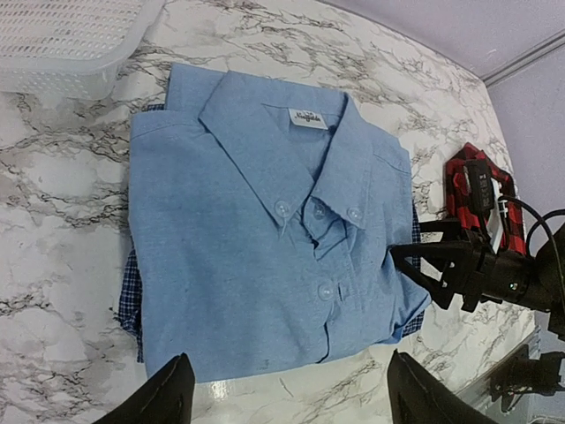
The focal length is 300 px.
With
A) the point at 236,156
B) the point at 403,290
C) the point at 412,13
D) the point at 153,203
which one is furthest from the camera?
the point at 412,13

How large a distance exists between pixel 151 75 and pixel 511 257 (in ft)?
1.435

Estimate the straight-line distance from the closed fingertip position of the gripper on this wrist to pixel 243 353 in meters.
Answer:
0.112

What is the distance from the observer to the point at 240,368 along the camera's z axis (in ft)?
0.626

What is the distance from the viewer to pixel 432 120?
0.488 metres

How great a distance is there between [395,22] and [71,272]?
0.701 m

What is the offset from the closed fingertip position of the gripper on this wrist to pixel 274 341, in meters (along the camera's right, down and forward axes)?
(-0.011, 0.034, 0.105)

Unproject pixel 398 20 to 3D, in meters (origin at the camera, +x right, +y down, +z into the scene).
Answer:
(0.236, -0.422, 0.512)

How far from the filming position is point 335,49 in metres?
0.420

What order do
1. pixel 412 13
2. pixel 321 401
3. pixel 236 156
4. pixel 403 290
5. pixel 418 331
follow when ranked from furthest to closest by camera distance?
pixel 412 13, pixel 418 331, pixel 321 401, pixel 403 290, pixel 236 156

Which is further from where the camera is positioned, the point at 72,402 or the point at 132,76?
the point at 132,76

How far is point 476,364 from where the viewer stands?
0.419 metres

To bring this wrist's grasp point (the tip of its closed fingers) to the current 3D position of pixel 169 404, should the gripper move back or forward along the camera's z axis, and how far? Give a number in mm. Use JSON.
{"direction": "back", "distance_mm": 20}

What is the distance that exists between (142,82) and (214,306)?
0.845 feet

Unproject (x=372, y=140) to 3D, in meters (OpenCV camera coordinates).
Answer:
(0.083, -0.077, 0.280)

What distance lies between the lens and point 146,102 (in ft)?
0.927

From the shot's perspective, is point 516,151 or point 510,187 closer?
point 510,187

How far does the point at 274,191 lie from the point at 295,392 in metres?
0.222

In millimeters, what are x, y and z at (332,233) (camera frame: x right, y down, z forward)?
(34, 12, 224)

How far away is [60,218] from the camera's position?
0.226 m

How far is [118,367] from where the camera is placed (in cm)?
22.1

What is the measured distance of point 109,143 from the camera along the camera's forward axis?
258 millimetres

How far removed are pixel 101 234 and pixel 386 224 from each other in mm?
269

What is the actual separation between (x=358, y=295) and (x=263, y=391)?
14.9cm

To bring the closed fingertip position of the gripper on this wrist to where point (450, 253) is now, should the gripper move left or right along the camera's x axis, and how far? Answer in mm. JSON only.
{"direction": "right", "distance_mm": 147}

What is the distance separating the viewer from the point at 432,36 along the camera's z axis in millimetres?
552

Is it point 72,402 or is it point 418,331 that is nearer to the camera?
point 72,402
